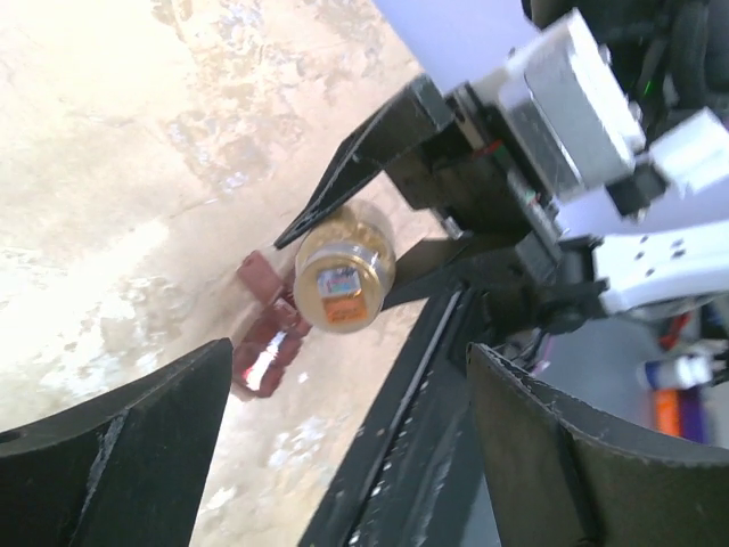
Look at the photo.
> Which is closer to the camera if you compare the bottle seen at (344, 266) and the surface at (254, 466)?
the bottle seen at (344, 266)
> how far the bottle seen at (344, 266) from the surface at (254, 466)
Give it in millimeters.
215mm
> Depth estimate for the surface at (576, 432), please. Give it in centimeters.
7.5cm
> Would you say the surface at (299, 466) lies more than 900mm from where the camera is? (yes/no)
no
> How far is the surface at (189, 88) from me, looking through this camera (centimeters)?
38.4cm
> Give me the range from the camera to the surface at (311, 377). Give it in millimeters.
380mm
